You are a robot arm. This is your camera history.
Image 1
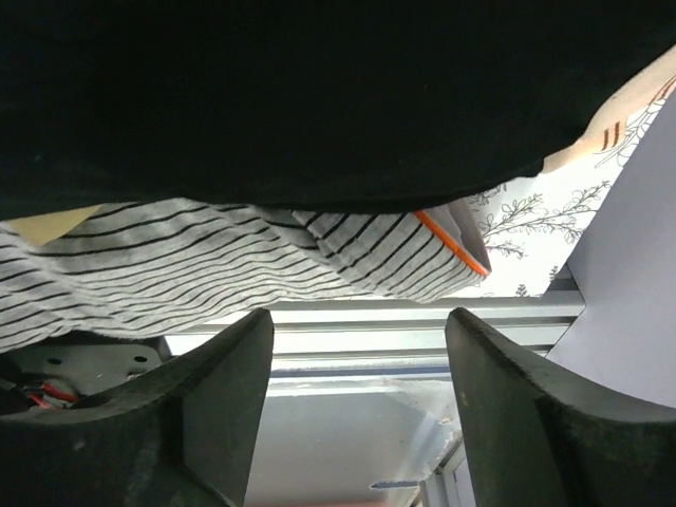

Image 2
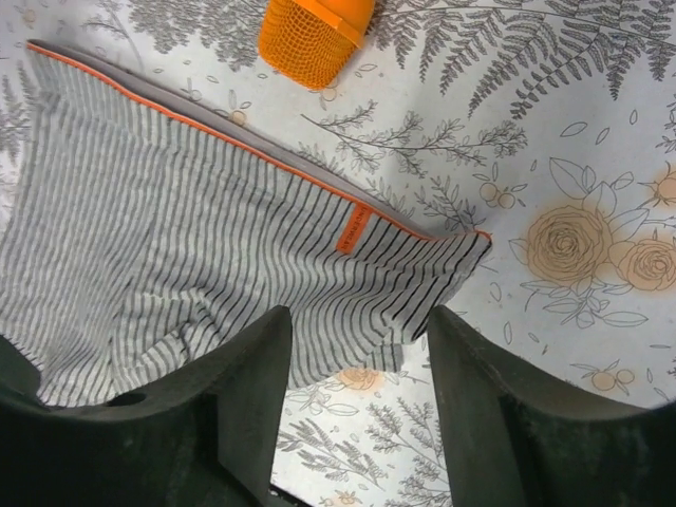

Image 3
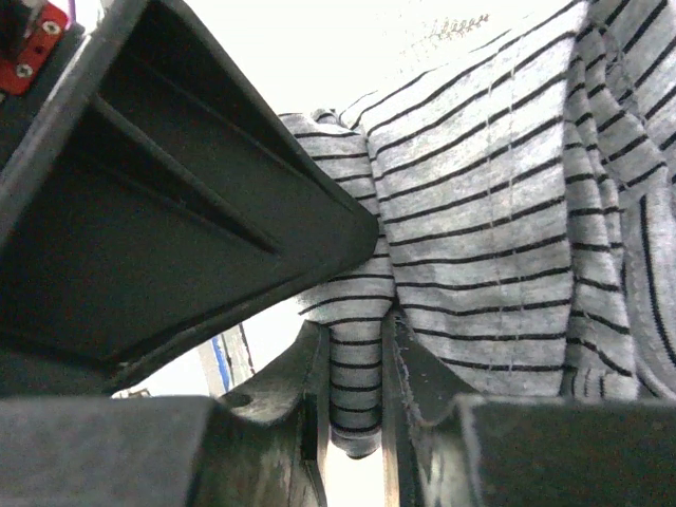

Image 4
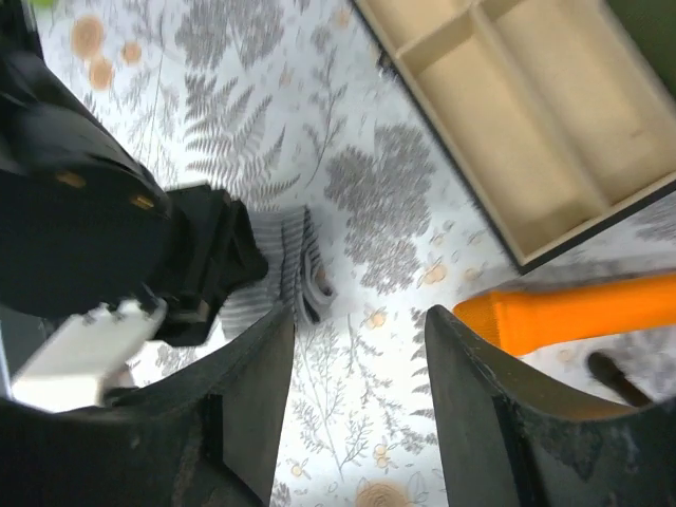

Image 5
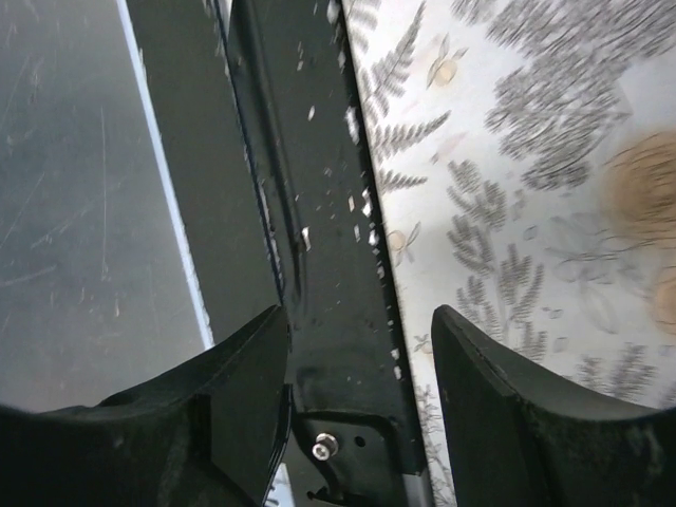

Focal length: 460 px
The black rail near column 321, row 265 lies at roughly 9.0 inches from the camera.
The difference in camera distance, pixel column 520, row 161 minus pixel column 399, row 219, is -1.2 inches.
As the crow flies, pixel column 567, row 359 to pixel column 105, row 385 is 12.6 inches.
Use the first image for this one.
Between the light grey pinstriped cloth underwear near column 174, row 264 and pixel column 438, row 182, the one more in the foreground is pixel column 438, row 182.
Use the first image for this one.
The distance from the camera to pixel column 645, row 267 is 7.5 inches.
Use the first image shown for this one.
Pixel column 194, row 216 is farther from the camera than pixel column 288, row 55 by 2.3 inches.
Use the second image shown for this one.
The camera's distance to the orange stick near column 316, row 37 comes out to 8.2 inches.
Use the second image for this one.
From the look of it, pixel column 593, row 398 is 2.9 inches from the camera.
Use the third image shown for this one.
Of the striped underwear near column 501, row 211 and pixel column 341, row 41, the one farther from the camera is pixel column 341, row 41.
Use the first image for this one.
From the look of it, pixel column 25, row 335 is 7.7 inches from the camera.
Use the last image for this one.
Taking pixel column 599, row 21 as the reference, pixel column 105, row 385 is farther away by 7.8 inches.
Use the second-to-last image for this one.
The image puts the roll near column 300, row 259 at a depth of 15.0 inches.
